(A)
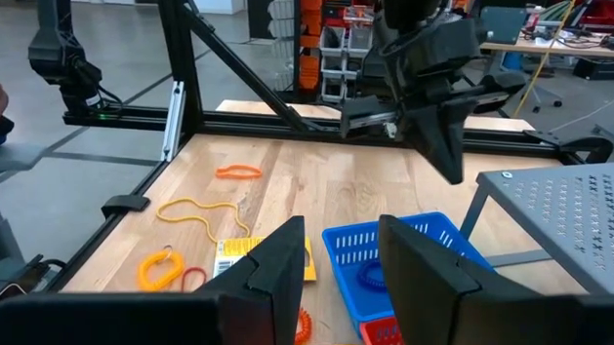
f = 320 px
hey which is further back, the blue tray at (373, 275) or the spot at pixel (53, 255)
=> The spot at pixel (53, 255).
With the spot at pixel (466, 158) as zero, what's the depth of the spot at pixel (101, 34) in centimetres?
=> 386 cm.
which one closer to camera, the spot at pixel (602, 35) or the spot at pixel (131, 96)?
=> The spot at pixel (602, 35).
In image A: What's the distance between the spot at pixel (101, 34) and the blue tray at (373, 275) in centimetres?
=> 547 cm.
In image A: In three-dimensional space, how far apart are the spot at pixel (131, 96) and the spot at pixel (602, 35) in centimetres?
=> 354 cm.
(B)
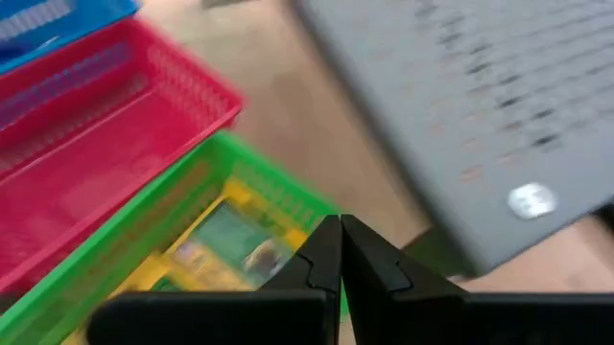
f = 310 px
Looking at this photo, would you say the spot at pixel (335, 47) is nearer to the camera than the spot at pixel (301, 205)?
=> Yes.
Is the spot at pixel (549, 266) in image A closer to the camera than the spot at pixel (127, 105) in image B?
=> No.
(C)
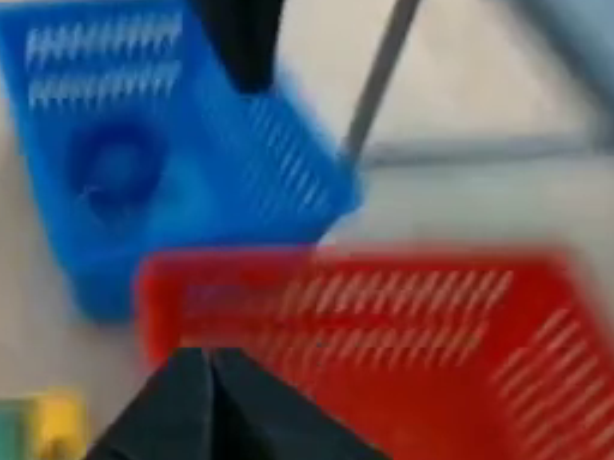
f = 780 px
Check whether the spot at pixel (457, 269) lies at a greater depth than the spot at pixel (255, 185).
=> No.
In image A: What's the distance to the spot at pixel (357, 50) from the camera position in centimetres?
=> 204 cm.
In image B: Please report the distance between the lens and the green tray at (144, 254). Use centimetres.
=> 17 cm.
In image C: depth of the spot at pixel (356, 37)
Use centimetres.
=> 47 cm.
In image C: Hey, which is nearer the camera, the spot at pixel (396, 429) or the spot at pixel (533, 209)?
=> The spot at pixel (396, 429).
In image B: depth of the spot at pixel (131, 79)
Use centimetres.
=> 24 cm.
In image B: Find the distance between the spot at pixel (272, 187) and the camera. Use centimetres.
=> 18 cm.
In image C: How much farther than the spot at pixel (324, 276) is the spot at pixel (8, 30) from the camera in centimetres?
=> 6 cm.
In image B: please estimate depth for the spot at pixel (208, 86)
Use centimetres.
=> 20 cm.
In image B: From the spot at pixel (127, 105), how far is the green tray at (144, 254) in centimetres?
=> 13 cm.
